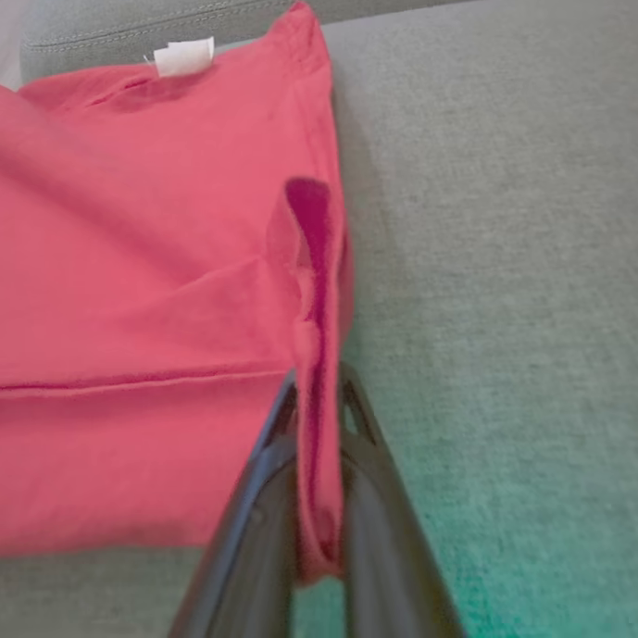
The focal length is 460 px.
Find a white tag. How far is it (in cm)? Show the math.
Location: (185, 57)
Edge pixels: (155, 61), (213, 54)
Size in pixels = sqrt((213 - 155)^2 + (61 - 54)^2) = 58 px
Real size: about 2.7 cm
Distance = focal length * real size / size in pixels = 460 * 2.7 / 58 = 21.4 cm
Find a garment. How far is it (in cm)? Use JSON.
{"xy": [61, 259], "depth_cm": 15.8}
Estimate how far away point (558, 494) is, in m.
0.10
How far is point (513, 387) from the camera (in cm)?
11.7
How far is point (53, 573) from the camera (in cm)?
11.0
